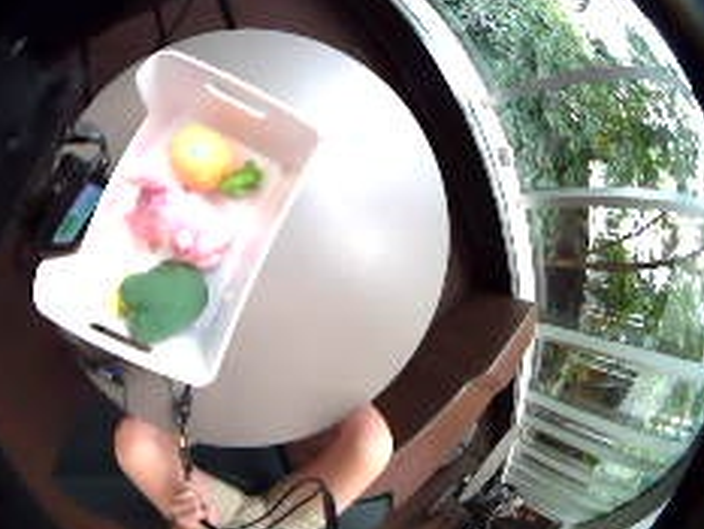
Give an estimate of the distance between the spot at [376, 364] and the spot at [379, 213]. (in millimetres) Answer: 359
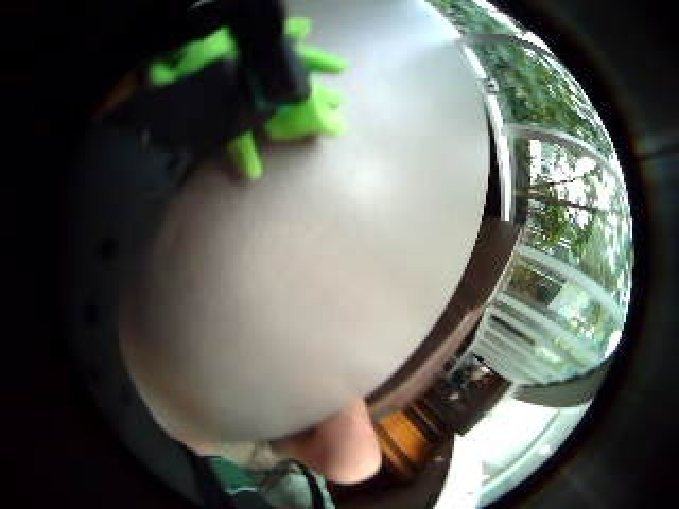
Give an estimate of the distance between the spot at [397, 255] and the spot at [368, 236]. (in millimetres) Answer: 35
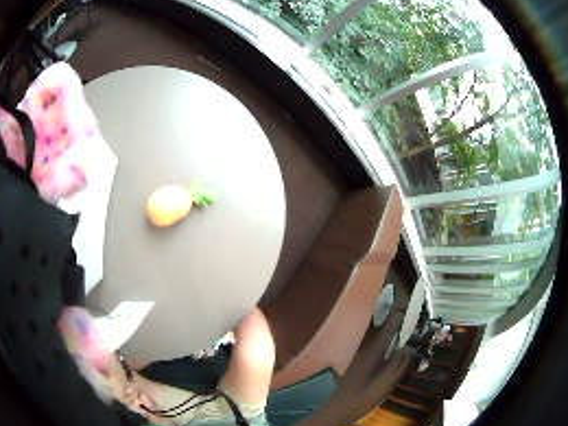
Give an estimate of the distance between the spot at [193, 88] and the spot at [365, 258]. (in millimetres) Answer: 1080
